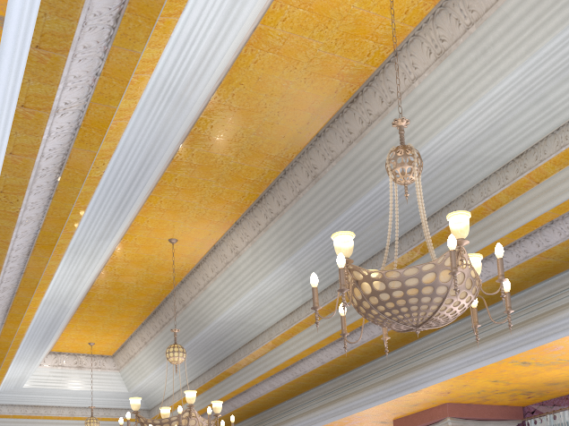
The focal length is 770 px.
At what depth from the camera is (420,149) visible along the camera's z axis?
551 centimetres

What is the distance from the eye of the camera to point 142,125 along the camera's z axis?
5.12 m

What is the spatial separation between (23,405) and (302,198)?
23.5 feet

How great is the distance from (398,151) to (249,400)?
6.31 metres

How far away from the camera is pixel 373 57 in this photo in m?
5.44

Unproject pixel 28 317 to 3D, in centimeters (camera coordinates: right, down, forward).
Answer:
(-238, 97, 735)

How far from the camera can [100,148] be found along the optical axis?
4663mm

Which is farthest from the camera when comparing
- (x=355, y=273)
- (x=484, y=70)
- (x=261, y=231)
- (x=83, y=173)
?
(x=261, y=231)

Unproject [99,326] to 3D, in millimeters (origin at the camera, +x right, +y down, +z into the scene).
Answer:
(-2471, 1501, 10460)

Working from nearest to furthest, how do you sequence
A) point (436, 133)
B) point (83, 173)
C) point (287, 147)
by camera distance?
point (83, 173) < point (436, 133) < point (287, 147)

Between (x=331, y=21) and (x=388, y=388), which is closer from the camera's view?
(x=331, y=21)

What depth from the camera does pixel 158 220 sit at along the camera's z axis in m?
7.56

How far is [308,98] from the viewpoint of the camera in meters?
5.85

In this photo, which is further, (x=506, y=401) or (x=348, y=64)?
(x=506, y=401)

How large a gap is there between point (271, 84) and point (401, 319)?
2.42 m

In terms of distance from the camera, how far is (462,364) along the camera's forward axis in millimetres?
6464

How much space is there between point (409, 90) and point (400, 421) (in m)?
4.35

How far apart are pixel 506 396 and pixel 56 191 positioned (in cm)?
498

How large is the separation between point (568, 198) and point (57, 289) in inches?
193

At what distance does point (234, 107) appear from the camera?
592cm

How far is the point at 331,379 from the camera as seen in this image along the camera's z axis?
892 centimetres

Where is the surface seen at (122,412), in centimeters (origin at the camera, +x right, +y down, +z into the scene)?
(-265, 316, 1229)

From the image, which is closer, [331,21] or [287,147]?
[331,21]
